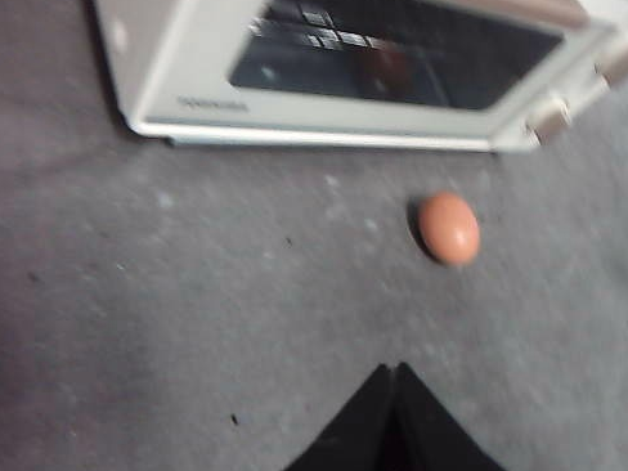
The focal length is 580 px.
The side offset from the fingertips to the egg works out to 0.042 metres to the right.
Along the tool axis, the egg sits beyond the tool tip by 0.312 metres.
